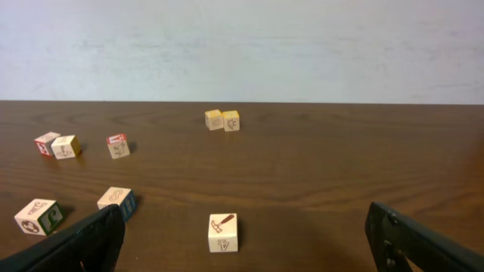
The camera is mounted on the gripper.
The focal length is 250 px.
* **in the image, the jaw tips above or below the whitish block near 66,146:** Below
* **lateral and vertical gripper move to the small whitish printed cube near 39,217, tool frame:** Left: 0.226 m and down: 0.127 m
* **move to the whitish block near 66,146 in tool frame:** Left: 0.293 m, down: 0.117 m and forward: 0.289 m
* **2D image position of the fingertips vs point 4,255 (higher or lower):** Higher
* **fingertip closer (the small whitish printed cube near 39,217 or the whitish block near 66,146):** The small whitish printed cube
